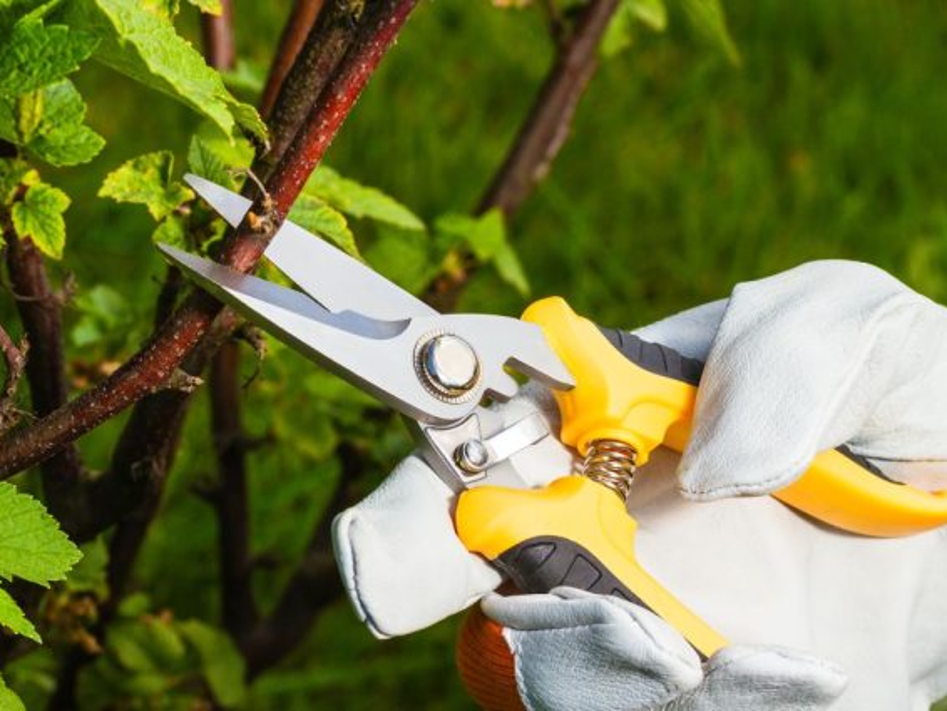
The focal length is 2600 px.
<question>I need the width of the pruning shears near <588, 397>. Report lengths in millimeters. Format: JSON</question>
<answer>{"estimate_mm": 60}</answer>
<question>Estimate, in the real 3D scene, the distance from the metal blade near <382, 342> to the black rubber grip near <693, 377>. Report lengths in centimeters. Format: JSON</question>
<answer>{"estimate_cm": 8.8}</answer>
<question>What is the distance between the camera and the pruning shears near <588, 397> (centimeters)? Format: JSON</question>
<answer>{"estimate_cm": 62.8}</answer>
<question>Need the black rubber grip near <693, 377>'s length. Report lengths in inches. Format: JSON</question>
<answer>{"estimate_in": 3.3}</answer>
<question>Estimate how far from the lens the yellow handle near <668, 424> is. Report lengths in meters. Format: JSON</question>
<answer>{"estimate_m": 0.633}</answer>
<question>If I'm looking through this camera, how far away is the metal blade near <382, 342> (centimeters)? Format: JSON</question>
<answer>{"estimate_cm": 61.1}</answer>
